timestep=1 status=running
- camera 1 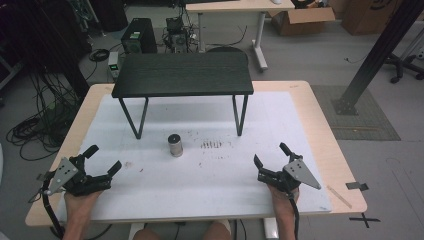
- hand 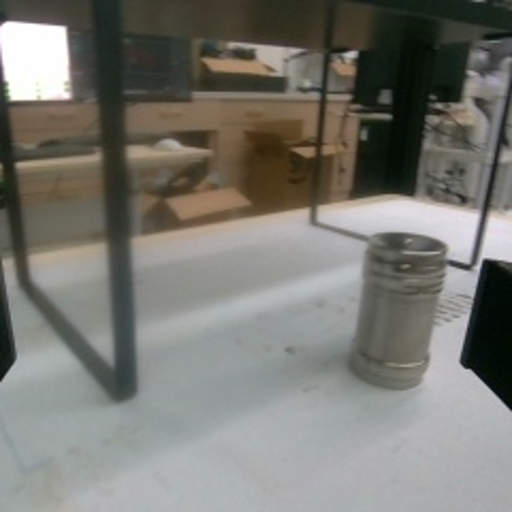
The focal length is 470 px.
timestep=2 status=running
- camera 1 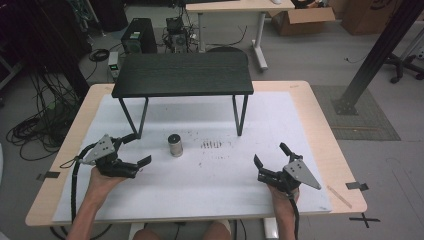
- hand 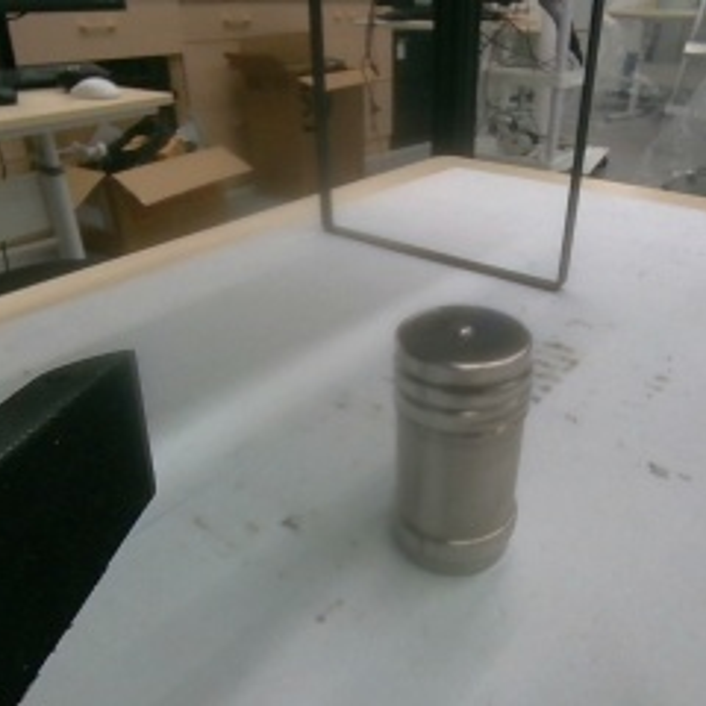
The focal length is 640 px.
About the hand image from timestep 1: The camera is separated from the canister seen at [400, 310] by 24.1 cm.
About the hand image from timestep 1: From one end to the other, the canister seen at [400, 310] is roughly 8.4 cm.
